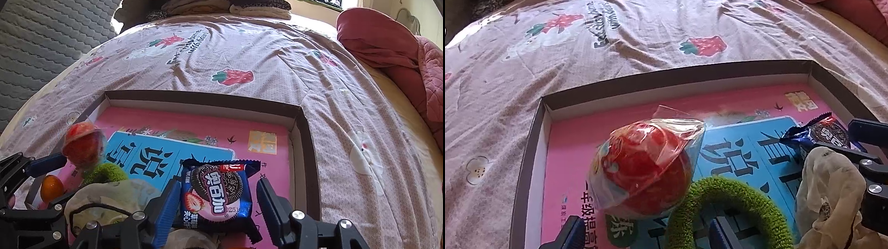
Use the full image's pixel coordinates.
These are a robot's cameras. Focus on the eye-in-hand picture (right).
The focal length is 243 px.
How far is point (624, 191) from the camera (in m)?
0.109
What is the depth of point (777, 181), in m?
0.159
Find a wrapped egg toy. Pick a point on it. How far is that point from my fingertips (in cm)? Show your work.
Where the fingertips would meet: pixel (649, 220), depth ≈ 13.1 cm
Wrapped egg toy: pixel (644, 172), depth ≈ 10.6 cm
Forward = object depth - fingertip depth = 10.6 - 13.1 = -2.5 cm
Right of the fingertips ≈ -0.2 cm
Down from the fingertips ≈ -2.8 cm
Total distance = sqrt(forward^2 + right^2 + down^2) = sqrt((-2.5)^2 + (-0.2)^2 + (-2.8)^2) = 3.8 cm
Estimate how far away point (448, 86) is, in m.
0.306
